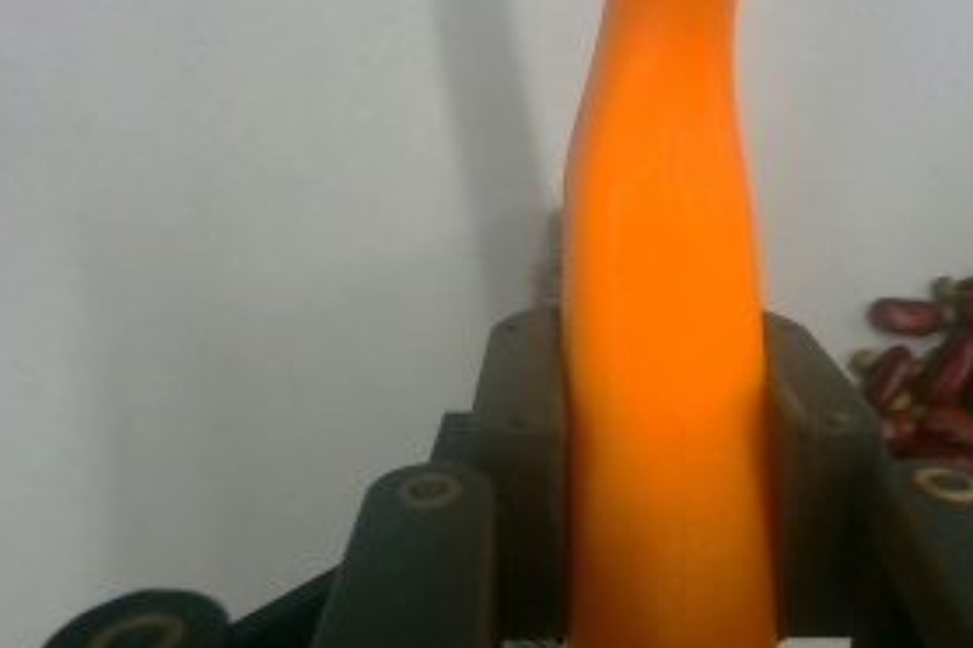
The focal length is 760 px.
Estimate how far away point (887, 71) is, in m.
0.168
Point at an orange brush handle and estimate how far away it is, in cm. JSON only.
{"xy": [673, 632], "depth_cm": 7.8}
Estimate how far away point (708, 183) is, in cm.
9.0
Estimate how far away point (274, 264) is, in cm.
15.0
